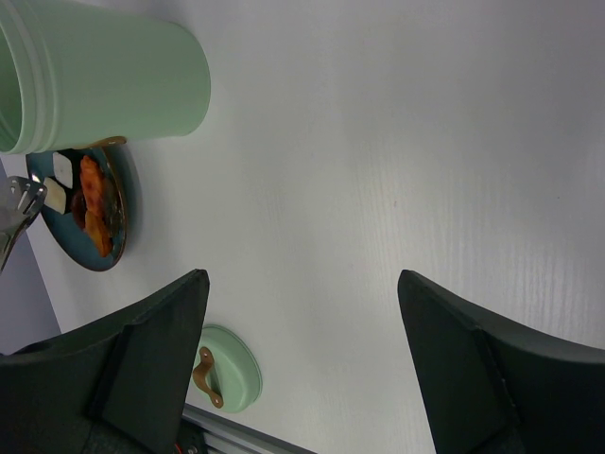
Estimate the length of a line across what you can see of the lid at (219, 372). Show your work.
Actual size ~ 7.6 cm
Edges: (199, 390), (247, 349)
Size in pixels = sqrt((247 - 199)**2 + (390 - 349)**2) = 63 px
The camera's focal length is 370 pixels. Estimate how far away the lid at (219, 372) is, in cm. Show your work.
Depth = focal length * actual size / size in pixels = 370 * 7.6 / 63 = 44.6 cm
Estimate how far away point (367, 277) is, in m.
0.313
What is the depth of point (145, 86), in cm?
28.5
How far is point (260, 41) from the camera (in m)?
0.300
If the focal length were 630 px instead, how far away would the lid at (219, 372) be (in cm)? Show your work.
Depth = focal length * actual size / size in pixels = 630 * 7.6 / 63 = 76.0 cm
